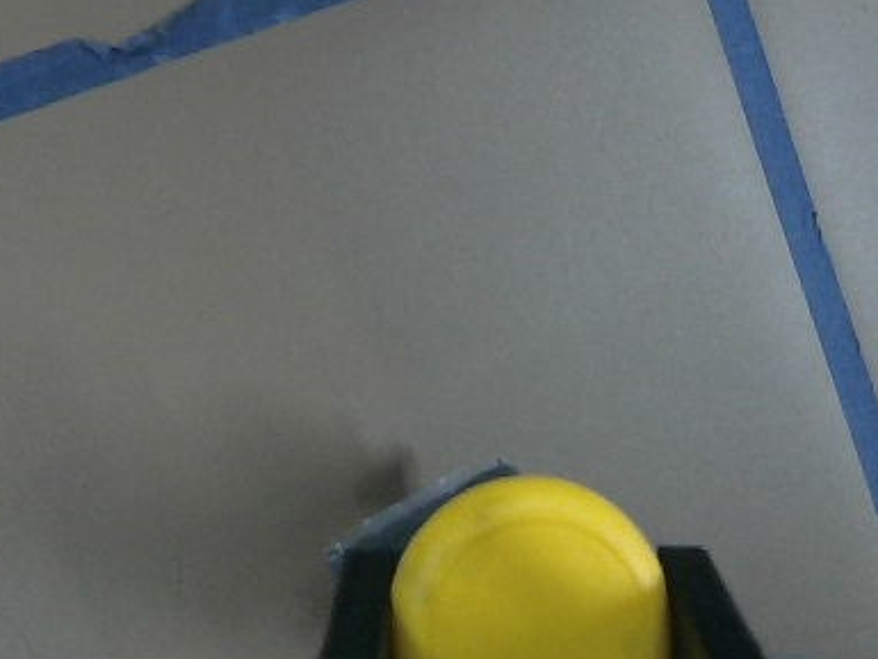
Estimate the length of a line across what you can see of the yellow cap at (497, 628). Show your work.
Actual size ≈ 3.6 cm
Edges: (395, 628), (667, 628)
Size in the image = 667 - 395 = 272 px
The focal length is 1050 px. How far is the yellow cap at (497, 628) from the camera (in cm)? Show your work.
Distance from the camera = focal length · actual size / size in the image = 1050 · 3.6 / 272 = 13.9 cm
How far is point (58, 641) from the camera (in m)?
0.20
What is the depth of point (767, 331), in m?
0.24
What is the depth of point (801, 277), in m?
0.25
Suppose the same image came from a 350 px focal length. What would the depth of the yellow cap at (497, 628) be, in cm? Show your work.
Distance from the camera = focal length · actual size / size in the image = 350 · 3.6 / 272 = 4.6 cm
